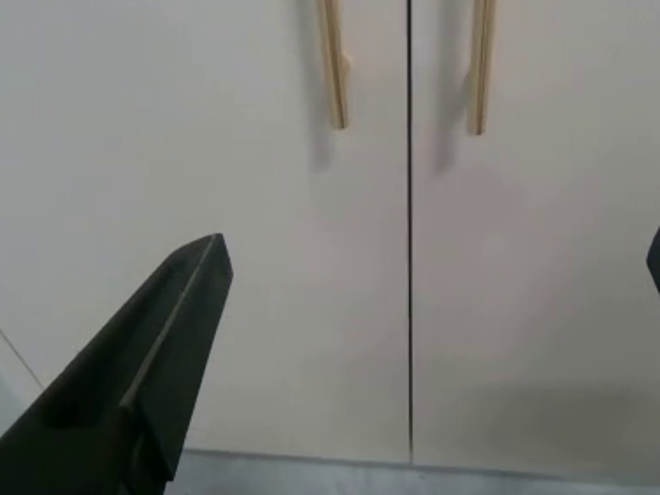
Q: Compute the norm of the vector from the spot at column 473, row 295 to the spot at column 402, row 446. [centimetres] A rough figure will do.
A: 27
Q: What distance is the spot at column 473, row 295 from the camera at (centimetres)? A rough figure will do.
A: 43
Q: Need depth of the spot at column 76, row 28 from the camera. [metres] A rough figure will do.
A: 0.34
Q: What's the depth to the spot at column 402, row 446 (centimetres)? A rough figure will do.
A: 62
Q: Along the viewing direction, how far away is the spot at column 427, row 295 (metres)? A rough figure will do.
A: 0.44
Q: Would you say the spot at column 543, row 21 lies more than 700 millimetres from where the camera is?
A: No
